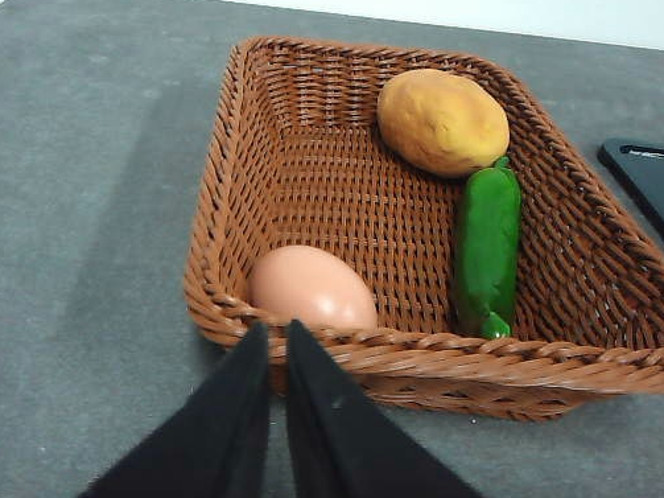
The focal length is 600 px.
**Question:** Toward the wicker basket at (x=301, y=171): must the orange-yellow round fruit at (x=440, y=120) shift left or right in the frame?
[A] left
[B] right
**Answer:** [A] left

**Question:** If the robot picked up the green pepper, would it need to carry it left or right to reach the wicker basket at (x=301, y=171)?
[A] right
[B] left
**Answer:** [B] left

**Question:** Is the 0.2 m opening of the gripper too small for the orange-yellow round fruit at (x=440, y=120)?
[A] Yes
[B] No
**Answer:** [B] No

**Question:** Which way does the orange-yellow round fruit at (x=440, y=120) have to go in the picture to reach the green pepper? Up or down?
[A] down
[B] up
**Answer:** [A] down

